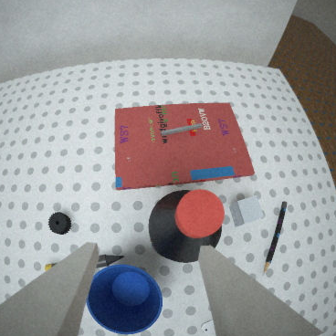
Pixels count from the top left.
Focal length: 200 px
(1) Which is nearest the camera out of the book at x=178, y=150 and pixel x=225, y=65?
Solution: The book at x=178, y=150
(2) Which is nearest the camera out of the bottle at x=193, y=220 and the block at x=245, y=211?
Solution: The bottle
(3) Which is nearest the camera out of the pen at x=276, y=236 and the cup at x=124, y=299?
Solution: The cup
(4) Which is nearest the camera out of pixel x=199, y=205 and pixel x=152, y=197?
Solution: Pixel x=199, y=205
